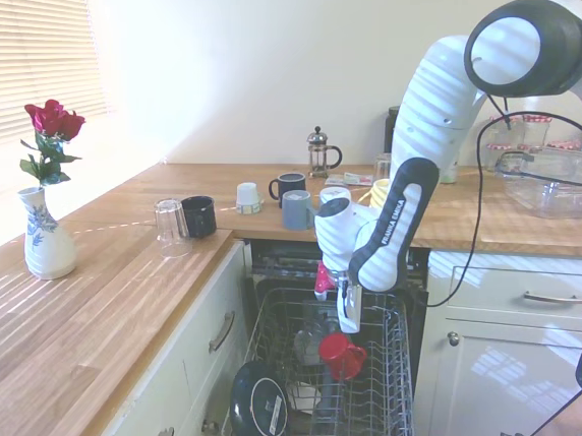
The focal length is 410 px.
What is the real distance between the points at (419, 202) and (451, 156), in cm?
8.5
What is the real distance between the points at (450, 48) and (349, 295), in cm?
47.8
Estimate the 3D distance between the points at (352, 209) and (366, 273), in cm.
13.5
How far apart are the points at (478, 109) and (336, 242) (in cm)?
33.0
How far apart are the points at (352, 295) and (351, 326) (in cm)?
6.3
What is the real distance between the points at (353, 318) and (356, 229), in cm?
18.0
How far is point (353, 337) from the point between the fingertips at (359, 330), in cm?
6.4
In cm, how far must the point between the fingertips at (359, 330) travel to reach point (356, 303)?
14.4
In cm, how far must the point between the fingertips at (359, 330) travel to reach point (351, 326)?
15.5
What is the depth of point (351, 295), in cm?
81.7
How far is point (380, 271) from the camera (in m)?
0.681
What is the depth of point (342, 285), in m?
0.825
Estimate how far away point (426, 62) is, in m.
0.577
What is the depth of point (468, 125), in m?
0.593
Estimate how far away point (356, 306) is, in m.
0.839
